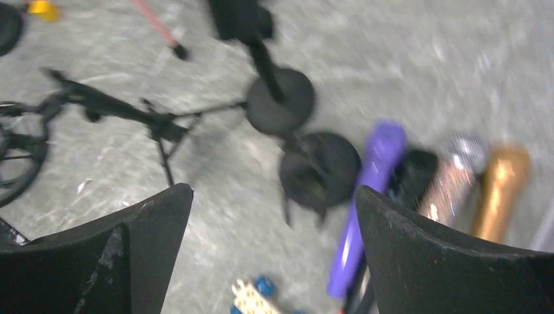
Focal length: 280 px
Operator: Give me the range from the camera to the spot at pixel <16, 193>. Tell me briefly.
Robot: Around 9.1 inches.
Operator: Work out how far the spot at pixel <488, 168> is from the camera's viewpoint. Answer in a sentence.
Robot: That's 13.7 inches.
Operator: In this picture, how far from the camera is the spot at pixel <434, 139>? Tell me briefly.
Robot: Depth: 15.5 inches.
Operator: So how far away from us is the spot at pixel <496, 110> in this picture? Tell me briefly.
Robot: About 15.3 inches.
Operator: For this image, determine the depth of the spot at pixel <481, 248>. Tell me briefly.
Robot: 2.7 inches from the camera.
